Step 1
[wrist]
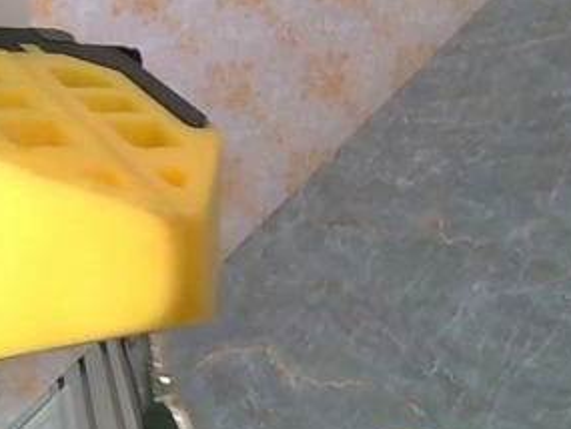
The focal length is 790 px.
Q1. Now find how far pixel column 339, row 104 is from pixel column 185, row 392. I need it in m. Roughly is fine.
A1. 0.31 meters

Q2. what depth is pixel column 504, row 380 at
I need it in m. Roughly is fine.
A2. 0.45 meters

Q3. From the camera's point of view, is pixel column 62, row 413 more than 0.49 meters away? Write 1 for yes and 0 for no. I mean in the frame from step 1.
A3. 1

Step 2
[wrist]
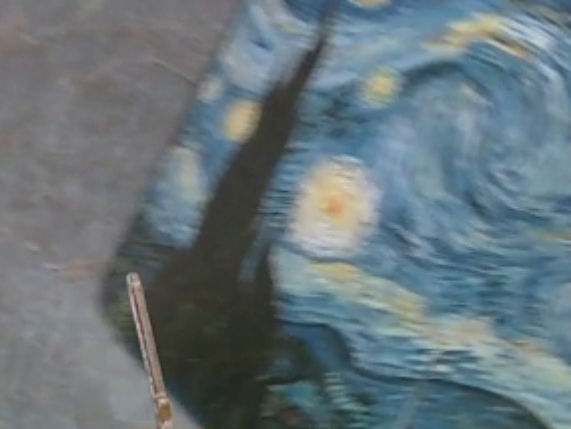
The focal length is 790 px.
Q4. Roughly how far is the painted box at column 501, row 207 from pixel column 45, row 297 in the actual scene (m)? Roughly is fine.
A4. 0.26 meters

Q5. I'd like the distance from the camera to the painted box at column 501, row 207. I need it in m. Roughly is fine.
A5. 0.15 meters

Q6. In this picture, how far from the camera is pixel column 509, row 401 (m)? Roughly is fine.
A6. 0.14 meters

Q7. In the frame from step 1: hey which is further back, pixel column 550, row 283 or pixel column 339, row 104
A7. pixel column 339, row 104

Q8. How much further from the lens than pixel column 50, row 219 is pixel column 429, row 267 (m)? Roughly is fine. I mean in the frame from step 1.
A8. 0.44 meters

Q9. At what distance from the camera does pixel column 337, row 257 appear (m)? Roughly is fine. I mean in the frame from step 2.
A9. 0.17 meters

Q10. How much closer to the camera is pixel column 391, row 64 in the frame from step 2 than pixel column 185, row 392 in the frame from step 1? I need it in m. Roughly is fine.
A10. 0.45 meters

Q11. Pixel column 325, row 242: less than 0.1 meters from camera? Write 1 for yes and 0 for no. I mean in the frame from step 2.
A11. 0

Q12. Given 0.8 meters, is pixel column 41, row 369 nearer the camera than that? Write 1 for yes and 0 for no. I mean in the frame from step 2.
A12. 1

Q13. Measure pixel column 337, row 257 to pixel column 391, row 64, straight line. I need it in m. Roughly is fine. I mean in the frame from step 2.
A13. 0.04 meters

